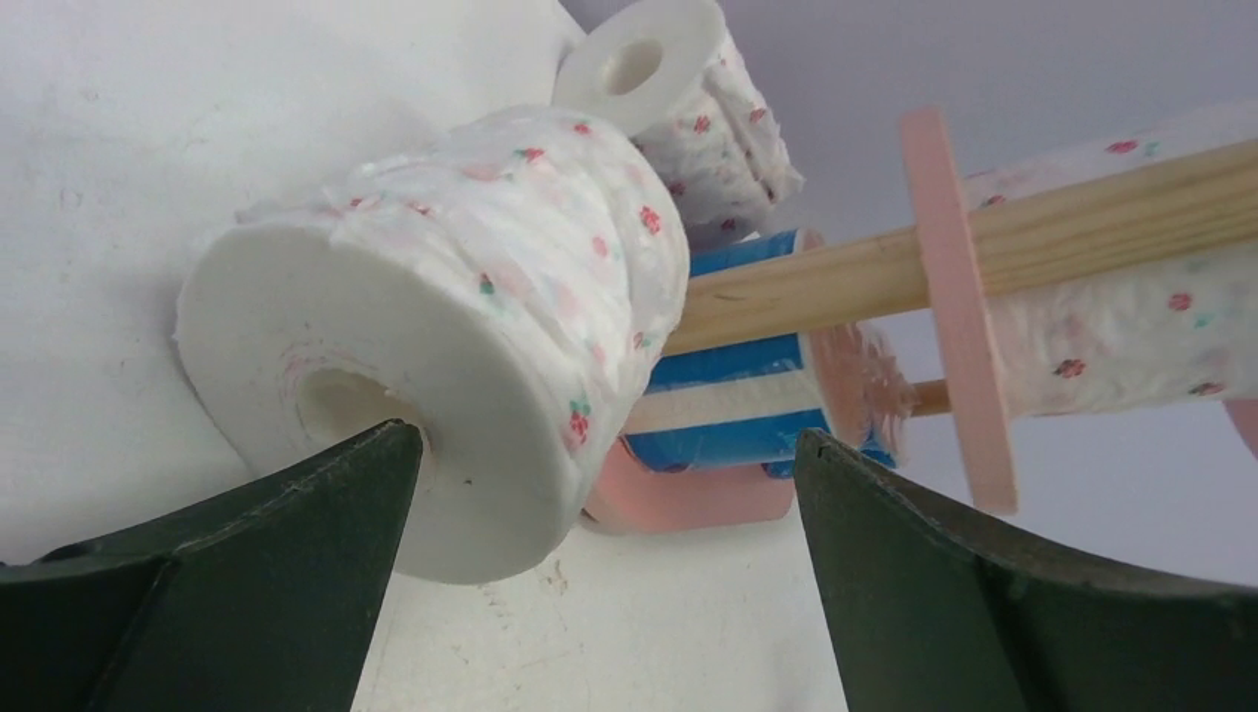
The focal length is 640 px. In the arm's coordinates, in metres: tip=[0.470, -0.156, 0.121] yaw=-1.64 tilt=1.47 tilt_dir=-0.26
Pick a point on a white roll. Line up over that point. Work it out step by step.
White roll: pixel (451, 300)
Where the gripper would land: (589, 439)
Gap right in the picture ≈ -0.043 m
Gap up in the picture ≈ 0.016 m
Picture right, in the arm's axes = (cos(yaw), sin(yaw)) = (cos(-1.64), sin(-1.64)) = (-0.069, -0.998)
Picture up, in the arm's axes = (-sin(yaw), cos(yaw)) = (0.998, -0.069)
Move = gap right * picture right + gap up * picture up = -0.043 * (-0.069, -0.998) + 0.016 * (0.998, -0.069) = (0.019, 0.042) m
Goal = tip + move = (0.470, -0.156) + (0.019, 0.042) = (0.489, -0.114) m
Distance to move = sqrt(0.019^2 + 0.042^2) = 0.046 m
Already lined up (within 0.02 m)? 0.046 >= 0.02, so no
